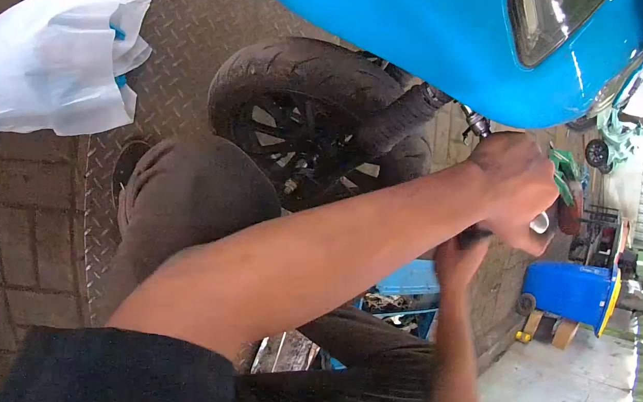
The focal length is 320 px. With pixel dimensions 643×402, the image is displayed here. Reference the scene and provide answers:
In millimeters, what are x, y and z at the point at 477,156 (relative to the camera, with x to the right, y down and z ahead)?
(151, -39, 278)

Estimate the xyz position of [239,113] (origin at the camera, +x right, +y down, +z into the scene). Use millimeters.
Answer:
(-145, -153, 532)

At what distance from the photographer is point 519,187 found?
10.49 inches

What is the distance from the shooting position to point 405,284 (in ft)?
2.982

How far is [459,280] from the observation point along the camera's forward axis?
42.3 cm

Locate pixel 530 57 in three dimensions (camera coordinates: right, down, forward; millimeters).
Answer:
(131, -82, 148)

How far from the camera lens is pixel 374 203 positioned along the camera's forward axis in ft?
0.721

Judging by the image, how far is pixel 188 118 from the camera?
63.3 cm

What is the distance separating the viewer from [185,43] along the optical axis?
0.584 meters

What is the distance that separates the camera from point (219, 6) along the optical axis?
23.69 inches

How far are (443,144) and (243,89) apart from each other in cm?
36.8

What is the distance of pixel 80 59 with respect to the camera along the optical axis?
13.42 inches

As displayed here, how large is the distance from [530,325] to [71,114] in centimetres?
269.6

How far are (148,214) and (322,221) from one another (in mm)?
135

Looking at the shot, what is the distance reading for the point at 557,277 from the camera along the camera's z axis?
1.816 m

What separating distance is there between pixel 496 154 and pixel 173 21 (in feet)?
2.161
